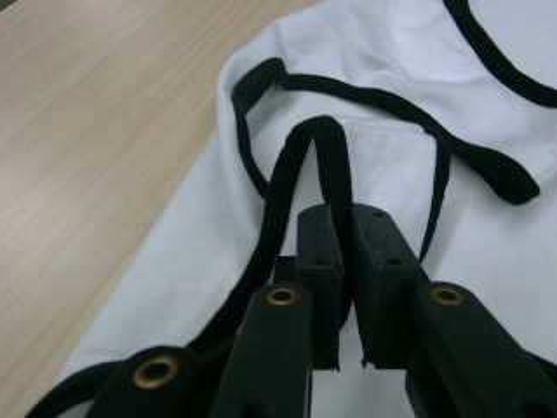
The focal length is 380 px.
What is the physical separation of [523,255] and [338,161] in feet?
0.253

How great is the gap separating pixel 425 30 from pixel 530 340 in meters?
0.167

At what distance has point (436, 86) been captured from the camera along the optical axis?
0.567 ft

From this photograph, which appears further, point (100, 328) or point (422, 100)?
point (422, 100)

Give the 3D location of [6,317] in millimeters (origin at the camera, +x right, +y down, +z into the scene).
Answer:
(-108, 43, 159)

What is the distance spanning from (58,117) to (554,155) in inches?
9.60

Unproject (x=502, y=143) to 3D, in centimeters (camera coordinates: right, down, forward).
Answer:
(9.4, -2.7, 15.0)

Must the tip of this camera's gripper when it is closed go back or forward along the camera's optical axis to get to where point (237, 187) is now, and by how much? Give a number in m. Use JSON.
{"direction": "forward", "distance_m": 0.045}

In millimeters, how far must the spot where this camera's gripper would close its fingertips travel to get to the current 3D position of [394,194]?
47

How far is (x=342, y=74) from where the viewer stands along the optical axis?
0.639 ft

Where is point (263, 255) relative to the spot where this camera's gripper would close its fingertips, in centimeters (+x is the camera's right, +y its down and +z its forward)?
(-2.4, 0.9, 2.3)

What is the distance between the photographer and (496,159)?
140 millimetres

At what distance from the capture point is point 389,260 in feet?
0.246

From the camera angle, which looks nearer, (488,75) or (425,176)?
(425,176)

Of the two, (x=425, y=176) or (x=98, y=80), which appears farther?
(x=98, y=80)

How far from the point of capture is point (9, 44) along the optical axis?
26.9 cm

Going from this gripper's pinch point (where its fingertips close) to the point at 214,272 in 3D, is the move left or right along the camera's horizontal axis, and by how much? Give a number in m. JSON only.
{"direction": "left", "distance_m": 0.044}

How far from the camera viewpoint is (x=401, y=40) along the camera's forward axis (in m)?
0.203

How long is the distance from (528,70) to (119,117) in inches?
8.42

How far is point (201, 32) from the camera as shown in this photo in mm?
241

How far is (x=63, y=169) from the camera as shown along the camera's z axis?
197 millimetres

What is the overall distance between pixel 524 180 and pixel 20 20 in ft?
1.109

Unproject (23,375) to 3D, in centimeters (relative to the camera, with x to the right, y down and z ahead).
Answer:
(-9.3, 6.1, 14.5)

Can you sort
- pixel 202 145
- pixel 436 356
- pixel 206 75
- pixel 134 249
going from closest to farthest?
pixel 436 356 < pixel 134 249 < pixel 202 145 < pixel 206 75

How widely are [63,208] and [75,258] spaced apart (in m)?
0.030

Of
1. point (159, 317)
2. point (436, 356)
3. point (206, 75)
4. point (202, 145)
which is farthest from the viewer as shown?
point (206, 75)

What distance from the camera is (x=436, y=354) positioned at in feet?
0.191
